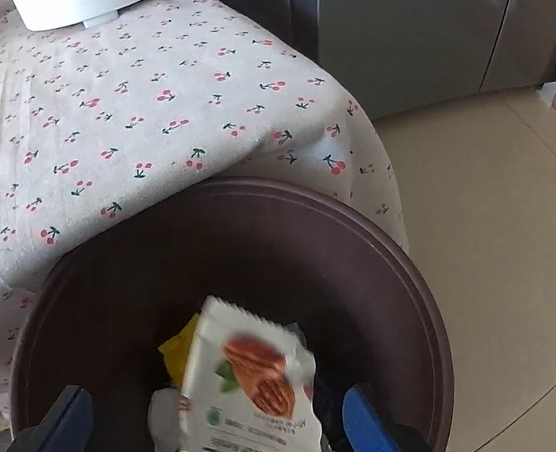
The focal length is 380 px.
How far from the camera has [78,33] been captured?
0.362m

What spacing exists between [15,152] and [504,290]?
630mm

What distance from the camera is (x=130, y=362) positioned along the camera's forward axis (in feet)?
0.988

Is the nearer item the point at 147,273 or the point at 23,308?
the point at 23,308

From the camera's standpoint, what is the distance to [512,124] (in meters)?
0.710

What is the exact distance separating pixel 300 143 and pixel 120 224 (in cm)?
12.9

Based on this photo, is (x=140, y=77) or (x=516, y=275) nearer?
(x=140, y=77)

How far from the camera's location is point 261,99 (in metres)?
0.248

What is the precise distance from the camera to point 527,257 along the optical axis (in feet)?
1.754

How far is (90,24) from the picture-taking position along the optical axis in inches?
14.53

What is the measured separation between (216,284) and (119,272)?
3.73 inches

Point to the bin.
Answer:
[418, 288]

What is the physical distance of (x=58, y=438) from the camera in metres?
0.071

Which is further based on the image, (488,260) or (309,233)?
(488,260)

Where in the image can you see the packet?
(247, 428)

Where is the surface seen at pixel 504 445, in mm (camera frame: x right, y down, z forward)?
(329, 276, 384)

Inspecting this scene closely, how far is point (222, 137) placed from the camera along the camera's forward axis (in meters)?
0.223

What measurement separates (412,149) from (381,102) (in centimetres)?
10.7

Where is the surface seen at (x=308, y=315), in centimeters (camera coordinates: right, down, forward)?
(3.0, 8.2, 34.5)
